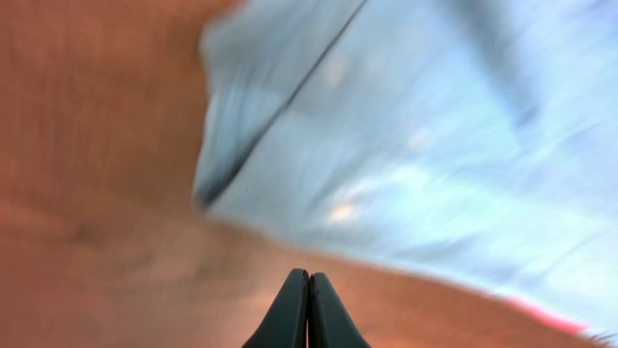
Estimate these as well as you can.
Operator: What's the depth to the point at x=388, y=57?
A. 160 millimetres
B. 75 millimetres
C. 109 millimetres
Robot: A. 160 millimetres
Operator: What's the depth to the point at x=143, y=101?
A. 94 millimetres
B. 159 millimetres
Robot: B. 159 millimetres
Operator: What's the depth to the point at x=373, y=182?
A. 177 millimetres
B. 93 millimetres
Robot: A. 177 millimetres
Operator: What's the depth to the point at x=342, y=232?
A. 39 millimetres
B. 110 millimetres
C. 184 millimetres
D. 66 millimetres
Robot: C. 184 millimetres
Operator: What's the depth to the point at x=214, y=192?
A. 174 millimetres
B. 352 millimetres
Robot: A. 174 millimetres
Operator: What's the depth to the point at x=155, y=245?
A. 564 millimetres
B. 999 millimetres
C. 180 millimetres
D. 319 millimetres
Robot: C. 180 millimetres
